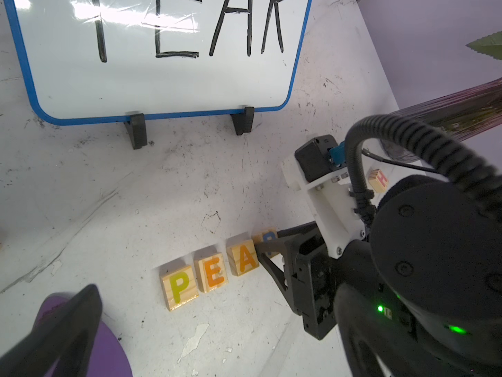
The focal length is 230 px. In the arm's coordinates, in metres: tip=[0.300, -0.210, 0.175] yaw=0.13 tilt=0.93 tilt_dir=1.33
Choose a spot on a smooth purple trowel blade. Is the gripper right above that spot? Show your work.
Smooth purple trowel blade: at (107, 363)
Where the gripper would land: (150, 277)
Error right in the picture ≈ -0.030 m
Error up in the picture ≈ -0.054 m
Picture right, in the arm's axes = (cos(yaw), sin(yaw)) = (cos(0.13), sin(0.13)) = (0.992, 0.130)
Picture up, in the arm's axes = (-sin(yaw), cos(yaw)) = (-0.130, 0.992)
Move = error right × picture right + error up × picture up = -0.030 × (0.992, 0.130) + (-0.054) × (-0.130, 0.992) = (-0.023, -0.057) m
Goal = tip + move = (0.300, -0.210) + (-0.023, -0.057) = (0.277, -0.267) m
Distance to move = √((-0.023)² + (-0.057)²) = 0.061 m
Lined up (within 0.02 m)? 0.061 ≥ 0.02, so no
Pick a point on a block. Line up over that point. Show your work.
Block: at (179, 283)
Where the gripper would land: (150, 277)
Error right in the picture ≈ 0.025 m
Error up in the picture ≈ -0.005 m
Picture right, in the arm's axes = (cos(yaw), sin(yaw)) = (cos(0.13), sin(0.13)) = (0.992, 0.130)
Picture up, in the arm's axes = (-sin(yaw), cos(yaw)) = (-0.130, 0.992)
Move = error right × picture right + error up × picture up = 0.025 × (0.992, 0.130) + (-0.005) × (-0.130, 0.992) = (0.025, -0.002) m
Goal = tip + move = (0.300, -0.210) + (0.025, -0.002) = (0.325, -0.212) m
Distance to move = √(0.025² + (-0.002)²) = 0.025 m
Lined up before the move (within 0.02 m)? 0.025 ≥ 0.02, so no
